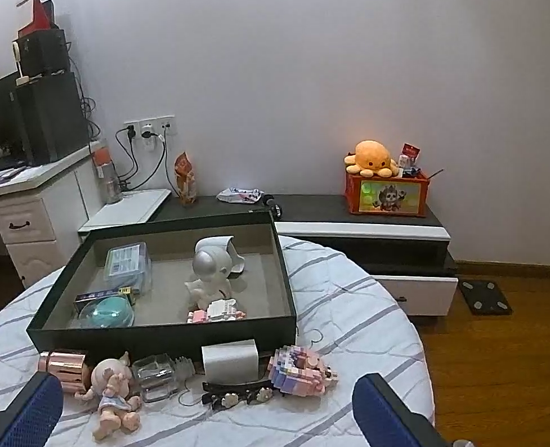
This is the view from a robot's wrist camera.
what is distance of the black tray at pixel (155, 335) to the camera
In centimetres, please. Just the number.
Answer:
29.2
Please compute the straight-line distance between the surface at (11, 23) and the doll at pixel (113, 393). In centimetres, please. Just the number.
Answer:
192.8
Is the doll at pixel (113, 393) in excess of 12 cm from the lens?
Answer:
yes
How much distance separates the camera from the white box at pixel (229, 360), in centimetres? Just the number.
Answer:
28.1
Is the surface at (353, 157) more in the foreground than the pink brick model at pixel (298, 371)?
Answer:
no
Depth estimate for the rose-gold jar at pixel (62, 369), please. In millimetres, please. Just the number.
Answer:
255
